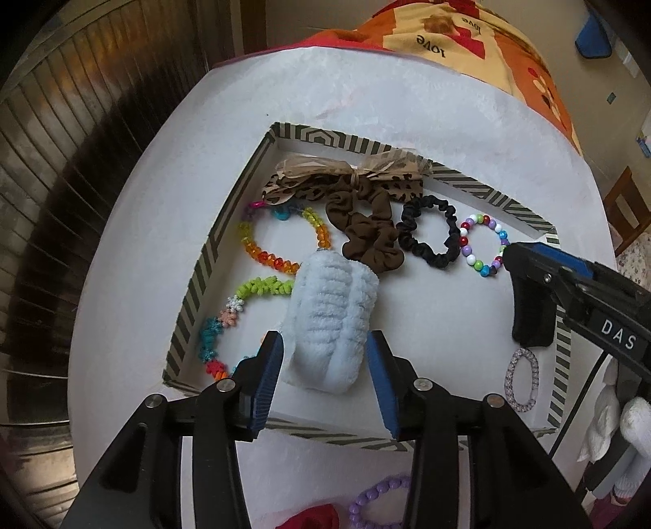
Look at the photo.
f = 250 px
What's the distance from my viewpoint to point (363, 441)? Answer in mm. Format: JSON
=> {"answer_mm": 123}
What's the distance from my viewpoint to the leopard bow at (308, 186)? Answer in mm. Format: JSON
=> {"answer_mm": 184}
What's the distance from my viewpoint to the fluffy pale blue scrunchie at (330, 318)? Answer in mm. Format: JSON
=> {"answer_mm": 135}
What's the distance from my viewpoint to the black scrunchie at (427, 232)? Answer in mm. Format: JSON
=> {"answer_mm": 208}
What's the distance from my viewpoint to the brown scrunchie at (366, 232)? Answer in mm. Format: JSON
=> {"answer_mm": 175}
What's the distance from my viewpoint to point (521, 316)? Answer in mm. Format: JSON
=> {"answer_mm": 177}
